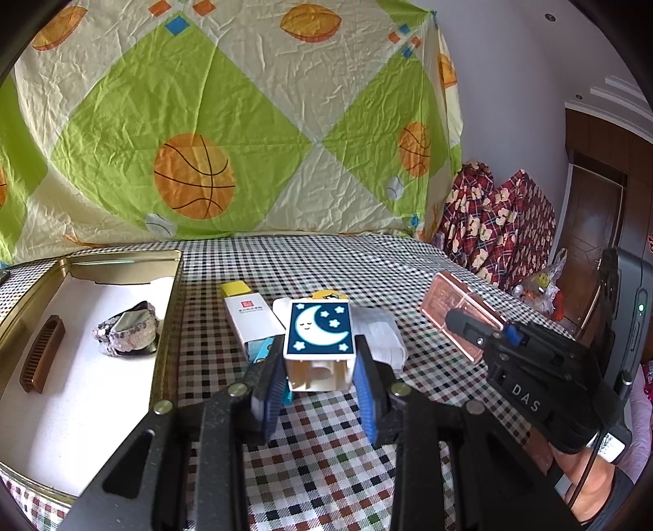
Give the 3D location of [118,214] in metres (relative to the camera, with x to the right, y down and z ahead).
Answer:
(-0.367, -0.119, 0.335)

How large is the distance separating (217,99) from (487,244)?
2.941ft

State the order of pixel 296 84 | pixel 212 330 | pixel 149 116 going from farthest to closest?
pixel 296 84 > pixel 149 116 > pixel 212 330

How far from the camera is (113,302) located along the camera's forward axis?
219mm

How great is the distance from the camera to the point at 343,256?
1.554 ft

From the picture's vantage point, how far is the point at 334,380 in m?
0.115

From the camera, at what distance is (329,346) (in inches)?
4.13

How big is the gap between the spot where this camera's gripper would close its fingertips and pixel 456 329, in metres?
0.109

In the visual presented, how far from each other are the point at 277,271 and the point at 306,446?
275 mm

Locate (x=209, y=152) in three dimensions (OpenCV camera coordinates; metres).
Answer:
(-0.190, -0.219, 0.363)

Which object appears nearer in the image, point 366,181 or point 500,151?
point 366,181

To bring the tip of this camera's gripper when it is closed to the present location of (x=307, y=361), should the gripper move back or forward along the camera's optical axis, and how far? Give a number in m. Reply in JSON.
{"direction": "back", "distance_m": 0.025}

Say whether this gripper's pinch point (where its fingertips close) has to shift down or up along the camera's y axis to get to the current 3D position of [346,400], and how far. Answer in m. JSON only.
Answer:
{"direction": "down", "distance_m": 0.060}

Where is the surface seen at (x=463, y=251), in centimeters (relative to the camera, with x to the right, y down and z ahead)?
(48.4, -9.2, 73.1)

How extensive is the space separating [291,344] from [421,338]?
213mm

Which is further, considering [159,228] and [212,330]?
[159,228]

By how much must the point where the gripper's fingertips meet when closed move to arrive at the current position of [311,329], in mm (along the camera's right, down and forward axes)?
(-3, -12, -18)

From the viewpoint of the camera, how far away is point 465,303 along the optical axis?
16.4cm

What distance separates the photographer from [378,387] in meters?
0.080

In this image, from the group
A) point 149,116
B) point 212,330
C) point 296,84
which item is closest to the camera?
point 212,330

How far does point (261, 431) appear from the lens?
66 millimetres

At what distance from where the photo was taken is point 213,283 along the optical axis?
314 millimetres

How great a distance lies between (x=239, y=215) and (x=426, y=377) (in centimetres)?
40.9

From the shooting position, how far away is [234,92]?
1.081ft

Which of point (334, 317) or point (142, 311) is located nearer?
point (334, 317)

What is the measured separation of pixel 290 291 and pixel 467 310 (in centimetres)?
22.3

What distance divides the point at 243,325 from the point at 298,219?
354 mm
